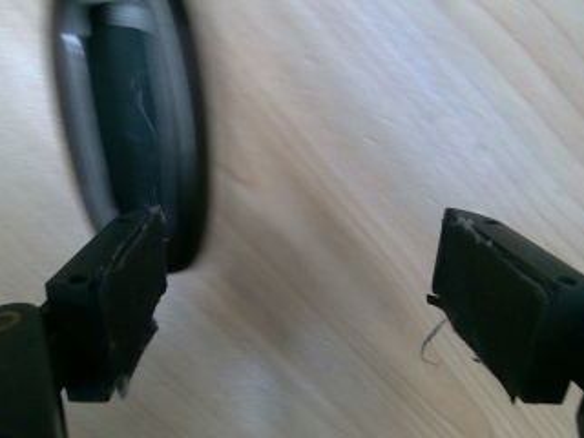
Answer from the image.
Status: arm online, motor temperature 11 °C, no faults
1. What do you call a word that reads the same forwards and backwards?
A palindrome
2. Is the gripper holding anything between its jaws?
No, there is nothing held between the jaws.
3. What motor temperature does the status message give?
11 °C
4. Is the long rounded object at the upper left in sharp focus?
It is blurry, with soft edges.
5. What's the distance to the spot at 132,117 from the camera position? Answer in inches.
4.3 in
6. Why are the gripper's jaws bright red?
The jaws aren't red; they are black.
